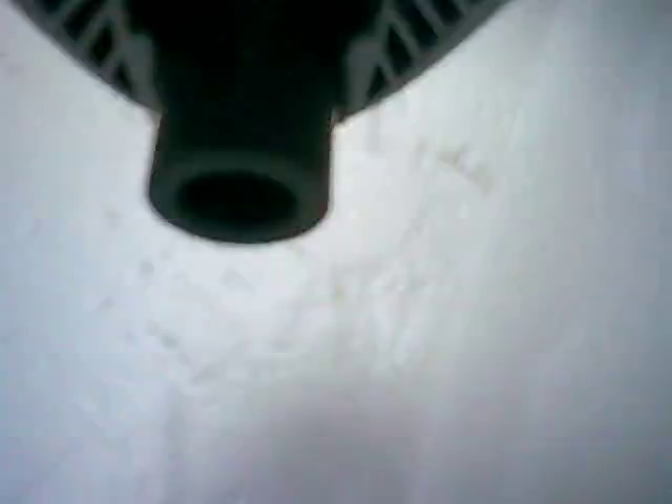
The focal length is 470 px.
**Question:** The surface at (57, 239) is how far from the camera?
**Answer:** Approx. 19.6 centimetres

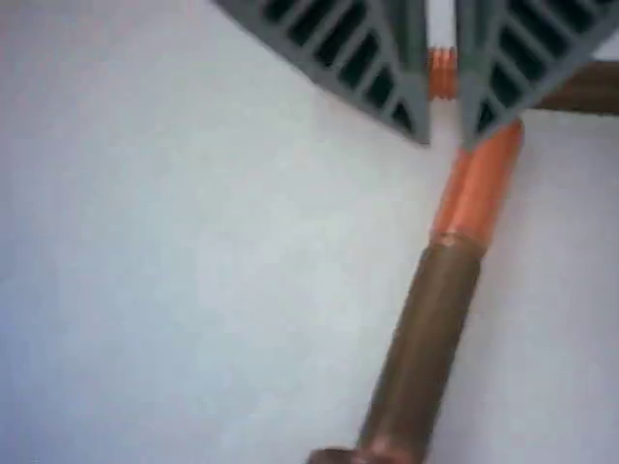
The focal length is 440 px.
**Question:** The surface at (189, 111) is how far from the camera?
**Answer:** Approx. 16.3 centimetres

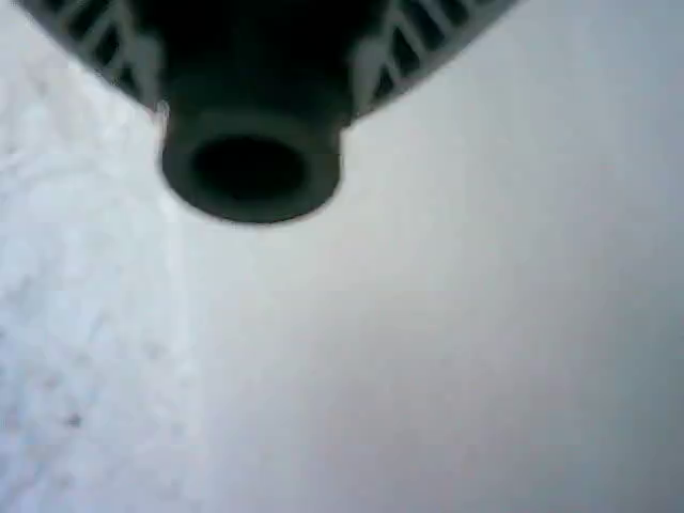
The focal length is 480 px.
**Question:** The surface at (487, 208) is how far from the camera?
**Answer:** Approx. 19.9 centimetres

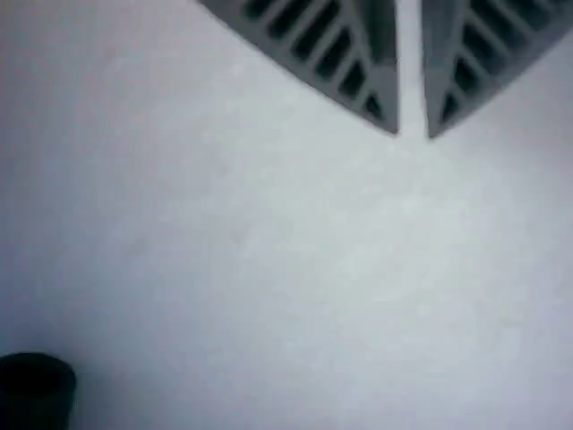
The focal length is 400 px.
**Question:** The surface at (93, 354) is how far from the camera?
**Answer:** Approx. 17.0 centimetres

